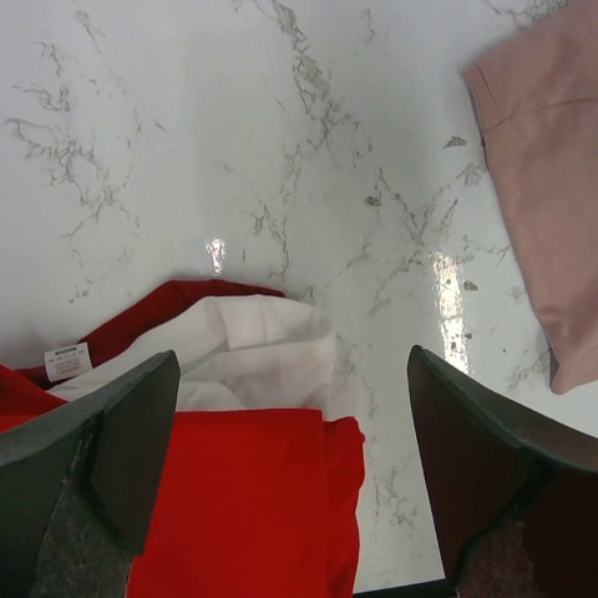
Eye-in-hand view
Q1. How much further along its pointing direction must the tool tip go to reach the level of the dusty-pink t-shirt at (x=581, y=99)?
A1. about 8.1 in

Q2. Horizontally speaking, is the dusty-pink t-shirt at (x=581, y=99) right of the tool tip? Yes or no?
A2. yes

